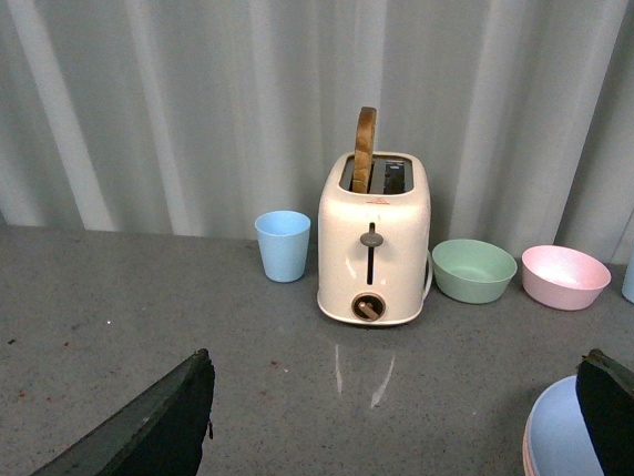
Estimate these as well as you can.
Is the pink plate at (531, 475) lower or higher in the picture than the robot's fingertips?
Lower

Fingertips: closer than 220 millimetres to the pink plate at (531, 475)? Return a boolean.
False

